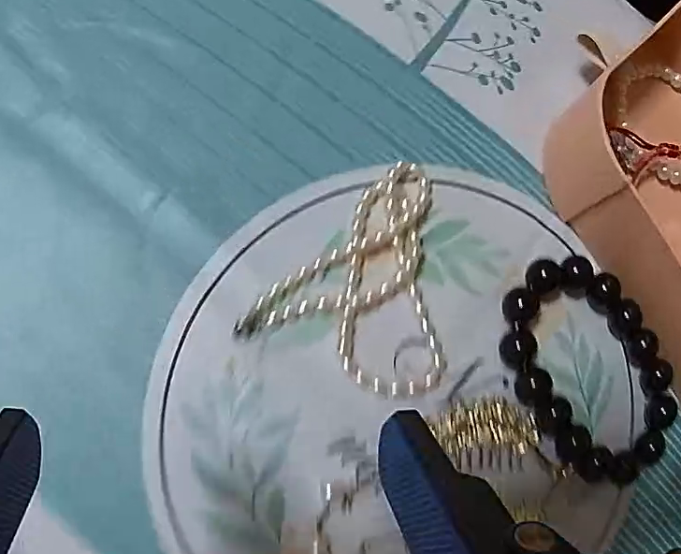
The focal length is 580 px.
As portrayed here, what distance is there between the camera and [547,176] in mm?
232

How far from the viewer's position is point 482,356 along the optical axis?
216 mm

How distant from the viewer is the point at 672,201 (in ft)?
0.80

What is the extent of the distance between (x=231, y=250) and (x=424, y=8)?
14.4 cm

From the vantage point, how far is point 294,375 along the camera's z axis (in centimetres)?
20.4

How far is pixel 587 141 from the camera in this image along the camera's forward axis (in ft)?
0.65

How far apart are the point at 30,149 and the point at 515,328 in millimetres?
204

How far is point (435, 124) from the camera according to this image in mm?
233

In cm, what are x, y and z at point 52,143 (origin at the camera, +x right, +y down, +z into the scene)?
(-11.4, -5.5, 20.7)

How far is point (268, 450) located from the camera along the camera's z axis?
0.20 metres

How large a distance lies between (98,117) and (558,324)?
205 mm

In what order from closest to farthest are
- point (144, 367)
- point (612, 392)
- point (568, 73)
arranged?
1. point (144, 367)
2. point (612, 392)
3. point (568, 73)

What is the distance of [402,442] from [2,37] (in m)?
0.24

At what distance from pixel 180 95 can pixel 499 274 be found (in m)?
0.15

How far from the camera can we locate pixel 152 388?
0.641 ft

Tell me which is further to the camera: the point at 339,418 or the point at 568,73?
the point at 568,73

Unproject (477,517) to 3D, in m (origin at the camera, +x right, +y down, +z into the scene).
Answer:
(0.024, 0.039, 0.087)

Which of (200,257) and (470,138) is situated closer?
(200,257)

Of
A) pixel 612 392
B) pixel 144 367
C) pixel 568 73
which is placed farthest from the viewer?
pixel 568 73

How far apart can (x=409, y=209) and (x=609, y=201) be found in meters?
0.08

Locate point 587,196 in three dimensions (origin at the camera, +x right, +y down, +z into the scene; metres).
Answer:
(0.099, -0.030, 0.211)

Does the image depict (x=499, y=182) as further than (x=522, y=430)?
Yes

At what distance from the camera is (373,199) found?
8.66 inches
